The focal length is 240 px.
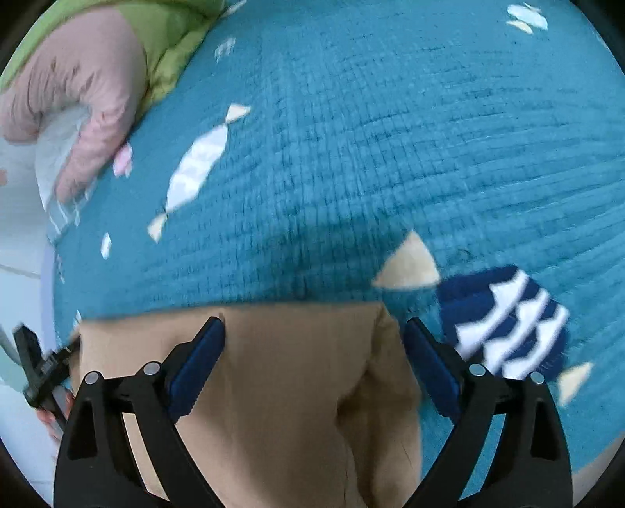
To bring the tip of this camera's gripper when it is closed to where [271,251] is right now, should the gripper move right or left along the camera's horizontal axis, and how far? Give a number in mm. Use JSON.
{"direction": "left", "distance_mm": 29}

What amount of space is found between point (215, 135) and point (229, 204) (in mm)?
92

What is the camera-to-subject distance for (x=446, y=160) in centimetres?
12.4

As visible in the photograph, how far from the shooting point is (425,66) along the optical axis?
136 mm

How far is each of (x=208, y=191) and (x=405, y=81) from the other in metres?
0.19

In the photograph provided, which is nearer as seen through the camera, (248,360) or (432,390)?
(432,390)

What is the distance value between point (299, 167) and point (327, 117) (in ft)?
0.16

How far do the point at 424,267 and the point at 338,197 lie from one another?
6.7 centimetres

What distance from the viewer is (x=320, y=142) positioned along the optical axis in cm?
15.9

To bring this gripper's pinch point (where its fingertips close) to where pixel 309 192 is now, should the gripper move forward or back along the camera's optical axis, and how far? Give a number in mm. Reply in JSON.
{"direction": "forward", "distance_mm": 24}

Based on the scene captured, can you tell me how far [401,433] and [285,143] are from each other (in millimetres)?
205

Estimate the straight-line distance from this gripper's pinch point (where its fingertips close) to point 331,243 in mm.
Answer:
47

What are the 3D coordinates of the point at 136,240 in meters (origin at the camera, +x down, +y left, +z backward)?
(-0.017, 0.218, -0.239)

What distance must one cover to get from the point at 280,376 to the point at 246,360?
0.02m

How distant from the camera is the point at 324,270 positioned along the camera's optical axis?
14.2 cm

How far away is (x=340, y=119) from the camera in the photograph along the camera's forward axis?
0.512ft

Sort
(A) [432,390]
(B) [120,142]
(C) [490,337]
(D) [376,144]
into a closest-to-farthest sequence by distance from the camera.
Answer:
(A) [432,390] < (C) [490,337] < (D) [376,144] < (B) [120,142]

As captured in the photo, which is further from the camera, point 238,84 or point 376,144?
point 238,84

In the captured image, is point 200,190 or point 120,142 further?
point 120,142

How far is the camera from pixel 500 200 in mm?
106

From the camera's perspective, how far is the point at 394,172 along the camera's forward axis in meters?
0.14

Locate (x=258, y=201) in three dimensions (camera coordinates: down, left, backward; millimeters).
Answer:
(-39, 40, -170)

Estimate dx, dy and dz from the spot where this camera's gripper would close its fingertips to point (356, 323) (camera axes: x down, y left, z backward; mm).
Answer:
(-3, -20, 17)

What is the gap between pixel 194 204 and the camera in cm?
20.1

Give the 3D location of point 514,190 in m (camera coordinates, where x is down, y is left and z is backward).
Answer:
(-0.039, -0.121, -0.103)

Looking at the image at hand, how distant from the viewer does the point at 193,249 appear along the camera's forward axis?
190 millimetres

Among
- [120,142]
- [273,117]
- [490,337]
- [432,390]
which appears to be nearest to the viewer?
[432,390]
